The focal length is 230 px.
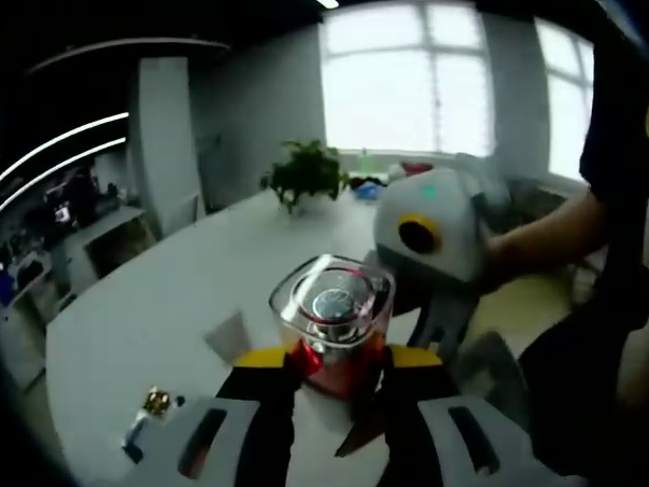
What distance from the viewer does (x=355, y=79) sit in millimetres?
1923

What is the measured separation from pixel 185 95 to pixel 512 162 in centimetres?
382.7

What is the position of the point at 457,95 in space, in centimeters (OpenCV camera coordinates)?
(123.9, -140.4, 155.3)

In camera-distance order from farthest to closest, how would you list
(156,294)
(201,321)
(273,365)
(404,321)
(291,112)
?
(291,112) → (156,294) → (201,321) → (404,321) → (273,365)

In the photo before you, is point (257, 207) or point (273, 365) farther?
point (257, 207)

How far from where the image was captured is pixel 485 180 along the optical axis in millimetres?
102

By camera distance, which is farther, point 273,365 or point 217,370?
point 217,370

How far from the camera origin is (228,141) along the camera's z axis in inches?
114.22

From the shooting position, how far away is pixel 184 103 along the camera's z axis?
2.14 metres

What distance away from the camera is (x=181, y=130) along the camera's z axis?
2.24 metres

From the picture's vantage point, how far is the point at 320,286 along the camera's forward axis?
0.260 ft

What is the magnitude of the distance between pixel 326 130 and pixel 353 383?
102.11 inches

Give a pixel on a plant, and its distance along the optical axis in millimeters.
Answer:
(305,174), 917 millimeters

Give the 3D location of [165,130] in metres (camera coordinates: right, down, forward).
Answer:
(-1.954, -1.343, 2.027)

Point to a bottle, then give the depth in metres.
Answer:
(332, 333), 0.068 metres

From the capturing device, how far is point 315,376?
0.263 ft

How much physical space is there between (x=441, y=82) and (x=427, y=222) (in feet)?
7.72

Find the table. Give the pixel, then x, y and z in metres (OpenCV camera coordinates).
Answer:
(149, 318), at (-0.494, 0.208, 0.475)

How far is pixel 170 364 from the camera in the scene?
35.3 centimetres

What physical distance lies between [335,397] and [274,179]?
39.79 inches
